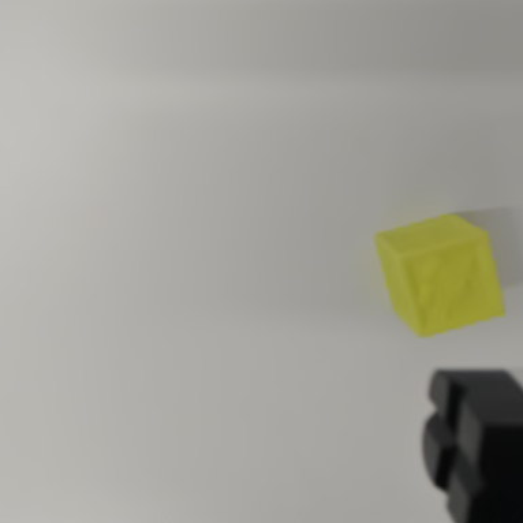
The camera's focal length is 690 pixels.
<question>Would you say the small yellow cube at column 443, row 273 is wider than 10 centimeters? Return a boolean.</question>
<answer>False</answer>
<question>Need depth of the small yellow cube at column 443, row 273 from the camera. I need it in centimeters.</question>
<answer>42.2 centimeters</answer>
